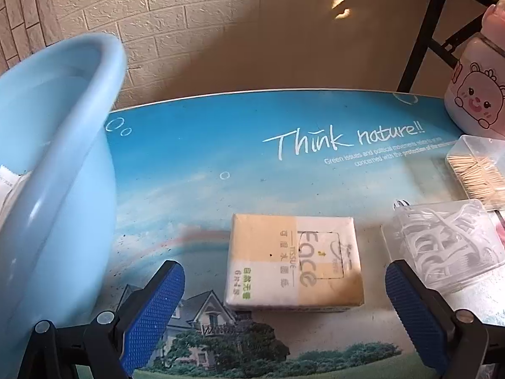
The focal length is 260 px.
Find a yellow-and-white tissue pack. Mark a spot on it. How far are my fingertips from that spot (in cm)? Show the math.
Where the fingertips would meet: at (284, 257), depth ≈ 13.1 cm
Yellow-and-white tissue pack: at (294, 266), depth ≈ 11.1 cm
Forward = object depth − fingertip depth = 11.1 − 13.1 = -2.0 cm
Right of the fingertips ≈ 0.4 cm
Down from the fingertips ≈ -0.1 cm
Straight-line distance = √(forward² + right² + down²) = √((-2.0)² + 0.4² + (-0.1)²) = 2.0 cm
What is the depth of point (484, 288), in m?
0.13
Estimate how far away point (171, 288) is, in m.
0.09
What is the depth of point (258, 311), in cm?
11.8
